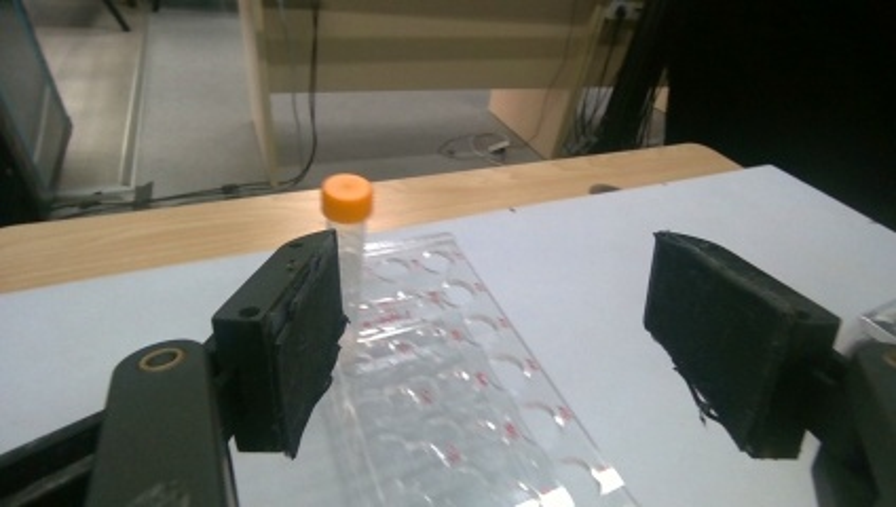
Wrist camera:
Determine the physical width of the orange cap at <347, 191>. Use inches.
Approximately 0.7 in
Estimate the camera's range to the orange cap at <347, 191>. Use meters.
Approximately 0.182 m
